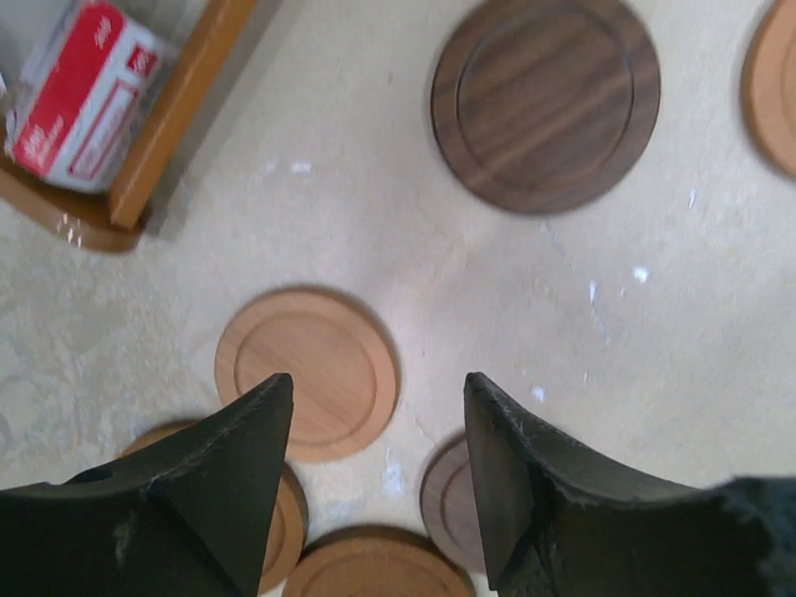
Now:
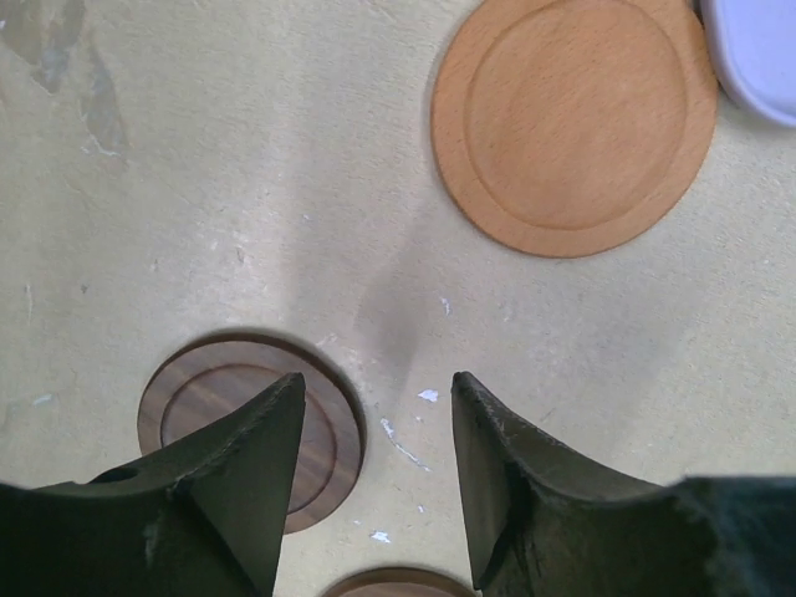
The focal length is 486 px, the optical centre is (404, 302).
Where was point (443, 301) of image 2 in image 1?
[691, 193]
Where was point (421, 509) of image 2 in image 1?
[585, 376]
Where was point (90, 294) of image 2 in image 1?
[394, 84]
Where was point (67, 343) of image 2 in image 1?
[351, 123]
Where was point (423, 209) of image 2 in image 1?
[712, 107]
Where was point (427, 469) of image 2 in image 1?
[608, 341]
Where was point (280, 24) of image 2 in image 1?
out of view
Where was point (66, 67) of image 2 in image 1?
out of view
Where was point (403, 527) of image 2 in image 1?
[562, 389]
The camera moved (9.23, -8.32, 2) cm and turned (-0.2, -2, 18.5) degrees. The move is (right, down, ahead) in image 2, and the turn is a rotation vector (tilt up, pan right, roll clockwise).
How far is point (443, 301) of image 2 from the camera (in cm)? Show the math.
Same point in image 1: (691, 193)
Lens distortion: small
Without the rotation = (691, 193) rotated by (0.2, 2, -18.5) degrees = (663, 99)
Shift in x = 663 - 443 = 220 px
Pixels from centre = 663 - 404 = 259 px
Depth = (focal length * move right - pixels from centre * move ahead) / shift = (486 * 9.23 - 259 * 2) / 220 = (4485.78 - 518) / 220 = 3967.78 / 220 = 18.0 cm
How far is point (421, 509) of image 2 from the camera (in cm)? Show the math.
Same point in image 1: (585, 376)
Lens distortion: small
Without the rotation = (585, 376) rotated by (0.2, 2, -18.5) degrees = (618, 311)
Shift in y = 311 - 509 = -198 px
Pixels from centre = 311 - 302 = 9 px
Depth = (focal length * move down - pixels from centre * move ahead) / shift = (486 * (-8.32) - 9 * 2) / (-198) = (-4043.52 - 18) / (-198) = -4061.52 / (-198) = 20.5 cm
